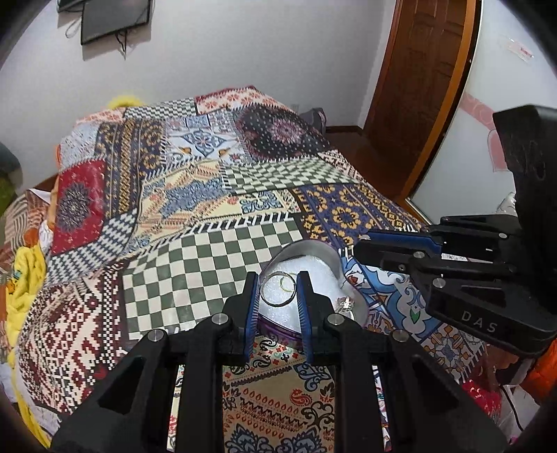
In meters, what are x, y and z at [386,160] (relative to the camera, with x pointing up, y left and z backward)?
(0.594, -0.995, -1.736)

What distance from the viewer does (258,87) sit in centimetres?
125.7

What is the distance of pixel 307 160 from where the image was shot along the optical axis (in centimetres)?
48.9

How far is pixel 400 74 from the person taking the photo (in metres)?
1.293

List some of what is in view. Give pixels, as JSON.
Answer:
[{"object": "thin silver bangle", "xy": [276, 291]}]

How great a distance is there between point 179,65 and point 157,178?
1.024 m

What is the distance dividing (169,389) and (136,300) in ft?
0.486

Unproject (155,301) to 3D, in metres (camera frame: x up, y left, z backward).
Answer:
(-0.071, 0.113, -0.163)

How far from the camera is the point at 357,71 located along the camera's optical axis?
1473mm

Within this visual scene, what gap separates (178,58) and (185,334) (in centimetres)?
136.7

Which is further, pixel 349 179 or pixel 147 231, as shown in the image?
pixel 349 179

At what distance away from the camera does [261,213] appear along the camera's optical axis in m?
0.252

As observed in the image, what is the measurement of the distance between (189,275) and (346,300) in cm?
14.2

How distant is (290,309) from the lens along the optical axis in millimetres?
162

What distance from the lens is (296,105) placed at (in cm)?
152.9

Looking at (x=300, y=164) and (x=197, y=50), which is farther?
(x=197, y=50)

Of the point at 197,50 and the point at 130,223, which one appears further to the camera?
the point at 197,50

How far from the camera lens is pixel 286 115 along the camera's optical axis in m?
0.605
